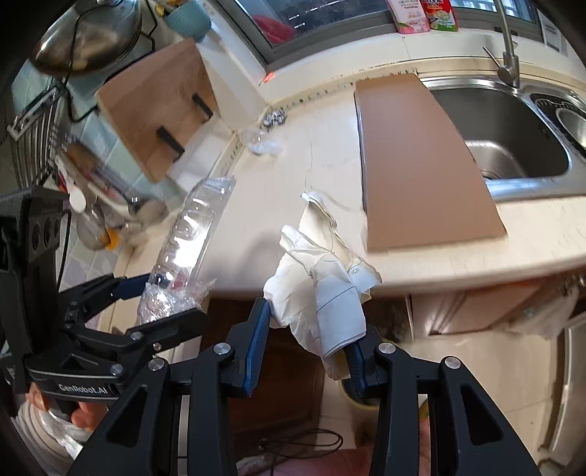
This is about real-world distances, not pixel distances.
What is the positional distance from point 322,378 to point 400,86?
1.104m

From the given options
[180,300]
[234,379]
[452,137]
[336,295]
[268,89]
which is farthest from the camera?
[268,89]

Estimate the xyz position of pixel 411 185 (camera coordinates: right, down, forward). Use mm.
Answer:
(147, -85, 261)

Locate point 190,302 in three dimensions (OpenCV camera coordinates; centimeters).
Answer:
(-7.9, 3.8, 15.3)

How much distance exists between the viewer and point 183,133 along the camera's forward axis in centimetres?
40.1

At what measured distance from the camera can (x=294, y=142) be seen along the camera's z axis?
0.447 meters

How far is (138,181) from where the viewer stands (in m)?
0.416

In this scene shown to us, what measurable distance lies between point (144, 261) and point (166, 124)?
436 mm

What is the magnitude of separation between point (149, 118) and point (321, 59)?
1.472ft

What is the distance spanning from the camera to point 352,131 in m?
0.377

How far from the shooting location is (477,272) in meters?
0.183

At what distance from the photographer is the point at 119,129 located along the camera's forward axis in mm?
240

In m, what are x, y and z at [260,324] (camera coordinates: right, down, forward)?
(-0.016, 0.032, 0.096)

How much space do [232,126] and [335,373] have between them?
0.649m

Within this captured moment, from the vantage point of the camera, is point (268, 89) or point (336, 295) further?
point (268, 89)

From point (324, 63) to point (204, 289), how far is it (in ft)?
2.031

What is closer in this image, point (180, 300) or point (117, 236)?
point (180, 300)

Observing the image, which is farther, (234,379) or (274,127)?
(274,127)

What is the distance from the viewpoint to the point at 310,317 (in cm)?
10.9

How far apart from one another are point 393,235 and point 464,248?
3.40 inches

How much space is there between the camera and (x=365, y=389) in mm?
65

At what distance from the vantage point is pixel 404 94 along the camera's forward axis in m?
0.356

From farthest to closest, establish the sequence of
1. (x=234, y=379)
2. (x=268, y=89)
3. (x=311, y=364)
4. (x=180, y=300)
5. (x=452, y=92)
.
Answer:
(x=311, y=364), (x=268, y=89), (x=452, y=92), (x=180, y=300), (x=234, y=379)
